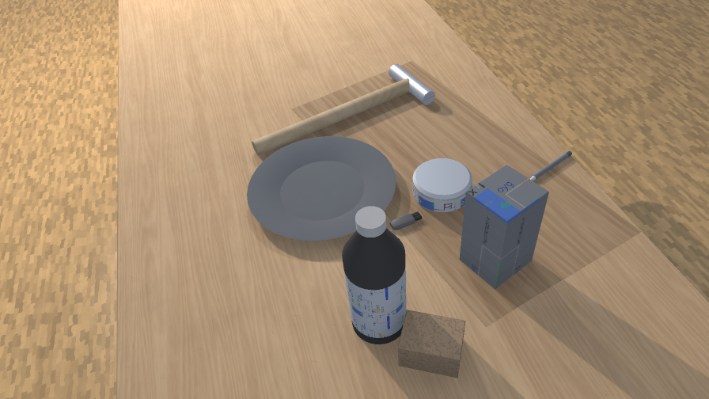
<question>Depth reading at the hammer @ (348, 109)?</question>
<answer>The camera is 92.6 cm from the hammer @ (348, 109).</answer>
<question>How far away from the viewer does the pen @ (551, 165) sit?</question>
<answer>Approximately 80.9 cm.</answer>
<question>How far does the spot at (271, 188) lie from the point of view of this shot?</question>
<answer>It's 82.0 cm away.</answer>
